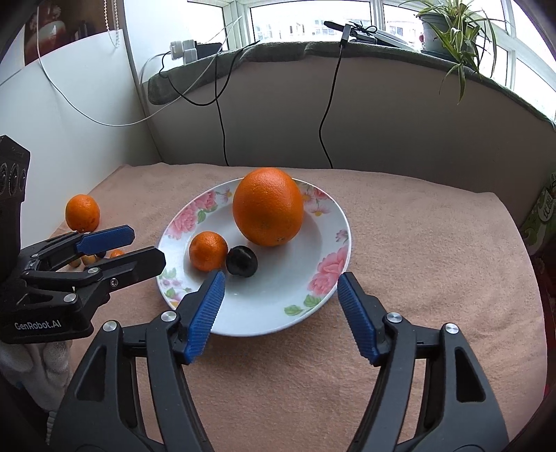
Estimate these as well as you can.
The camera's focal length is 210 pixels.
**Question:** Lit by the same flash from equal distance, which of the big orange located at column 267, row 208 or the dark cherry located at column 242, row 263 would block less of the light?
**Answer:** the dark cherry

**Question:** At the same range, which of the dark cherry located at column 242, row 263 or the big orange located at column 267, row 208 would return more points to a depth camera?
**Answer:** the big orange

